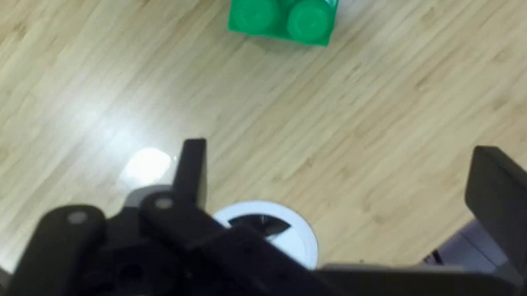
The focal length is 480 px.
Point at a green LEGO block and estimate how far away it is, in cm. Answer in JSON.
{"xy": [276, 12], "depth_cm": 26.8}
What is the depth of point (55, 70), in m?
0.314
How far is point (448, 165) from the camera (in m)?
0.338
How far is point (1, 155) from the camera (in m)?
0.336
